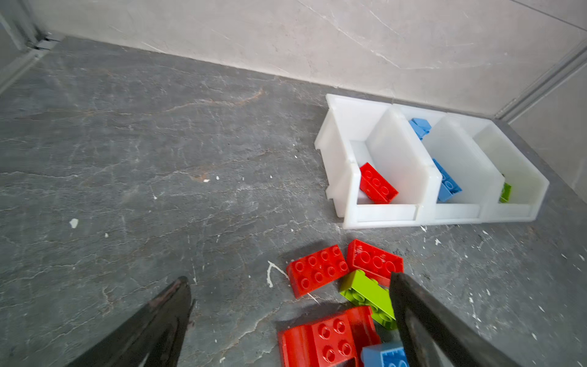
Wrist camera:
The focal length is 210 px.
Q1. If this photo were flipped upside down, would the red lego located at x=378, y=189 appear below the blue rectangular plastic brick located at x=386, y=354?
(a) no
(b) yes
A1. (b)

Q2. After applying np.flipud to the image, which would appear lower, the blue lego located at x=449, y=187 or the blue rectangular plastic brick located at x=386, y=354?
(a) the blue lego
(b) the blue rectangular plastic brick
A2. (a)

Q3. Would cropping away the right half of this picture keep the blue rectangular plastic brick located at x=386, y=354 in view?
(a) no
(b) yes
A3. (a)

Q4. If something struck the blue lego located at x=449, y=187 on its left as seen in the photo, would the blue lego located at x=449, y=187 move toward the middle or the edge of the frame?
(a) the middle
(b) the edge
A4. (b)

